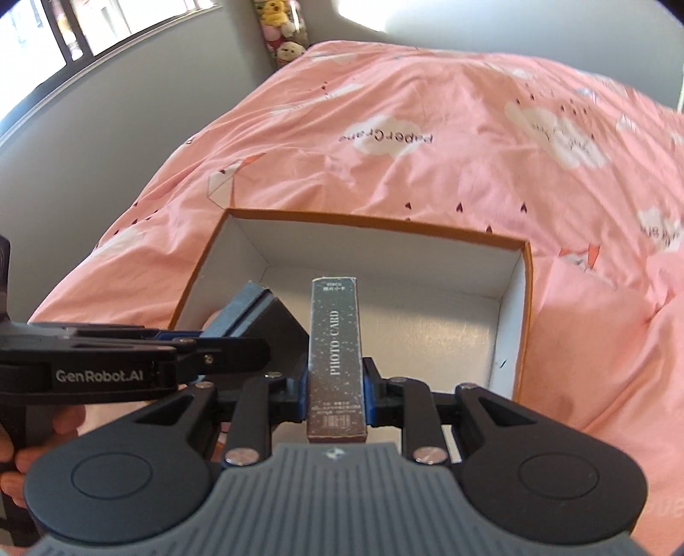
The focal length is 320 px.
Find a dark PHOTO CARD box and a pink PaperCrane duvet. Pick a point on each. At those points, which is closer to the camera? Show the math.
Dark PHOTO CARD box: at (336, 355), depth ≈ 12.0 cm
Pink PaperCrane duvet: at (427, 141), depth ≈ 49.6 cm
Depths: 12.0 < 49.6
Closer to the camera: dark PHOTO CARD box
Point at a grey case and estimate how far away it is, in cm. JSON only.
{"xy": [265, 316], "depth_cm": 18.2}
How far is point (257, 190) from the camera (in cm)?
46.2
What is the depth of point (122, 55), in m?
0.885
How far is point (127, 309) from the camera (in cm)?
31.0
